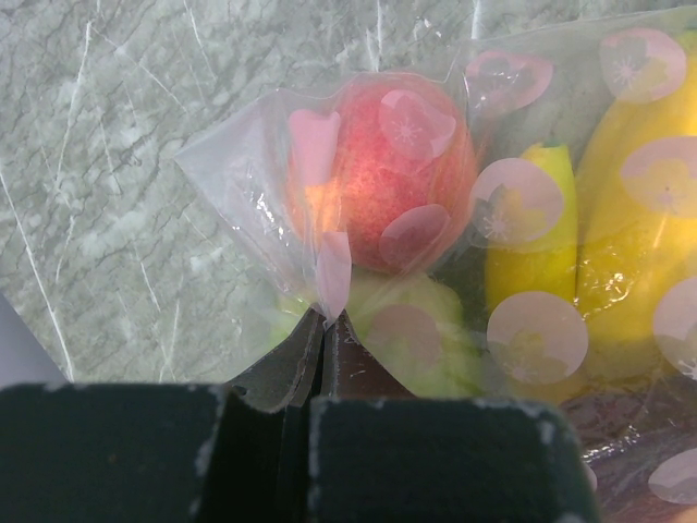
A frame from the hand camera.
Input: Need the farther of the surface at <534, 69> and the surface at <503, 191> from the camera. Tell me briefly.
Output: That would be the surface at <534, 69>.
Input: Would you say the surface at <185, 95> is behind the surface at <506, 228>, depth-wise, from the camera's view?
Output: Yes.
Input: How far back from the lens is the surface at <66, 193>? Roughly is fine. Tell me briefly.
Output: The depth is 0.25 m.
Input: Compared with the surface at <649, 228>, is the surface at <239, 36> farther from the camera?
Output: Yes.
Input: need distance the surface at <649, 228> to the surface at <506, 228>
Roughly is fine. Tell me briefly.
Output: Around 0.04 m, point to point.
